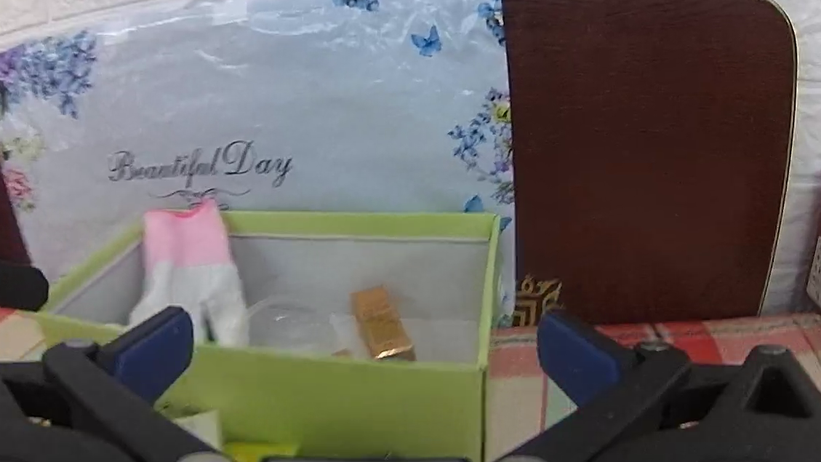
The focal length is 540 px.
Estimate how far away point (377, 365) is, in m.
0.229
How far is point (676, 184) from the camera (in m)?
0.328
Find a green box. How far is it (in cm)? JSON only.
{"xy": [362, 401], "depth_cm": 23.9}
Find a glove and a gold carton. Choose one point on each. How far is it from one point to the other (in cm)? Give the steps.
Glove: at (195, 270), depth ≈ 38.7 cm
Gold carton: at (384, 321), depth ≈ 36.4 cm
Difference across the image ≈ 14.3 cm
Depth difference = 38.7 - 36.4 = 2.3 cm
Total distance = √(difference across the image² + depth difference²) = √(14.3² + 2.3²) = 14.5 cm
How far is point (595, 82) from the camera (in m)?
0.324
